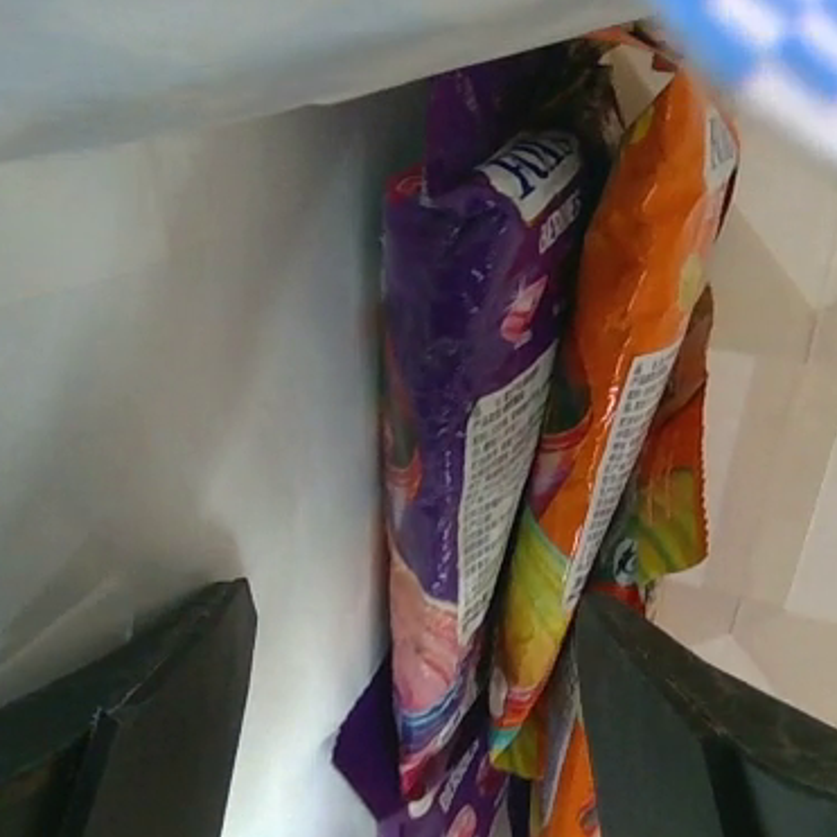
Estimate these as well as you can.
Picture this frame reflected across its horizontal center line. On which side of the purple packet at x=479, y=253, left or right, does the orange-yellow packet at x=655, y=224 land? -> right
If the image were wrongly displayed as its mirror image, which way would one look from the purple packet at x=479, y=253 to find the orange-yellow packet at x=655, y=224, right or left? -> left
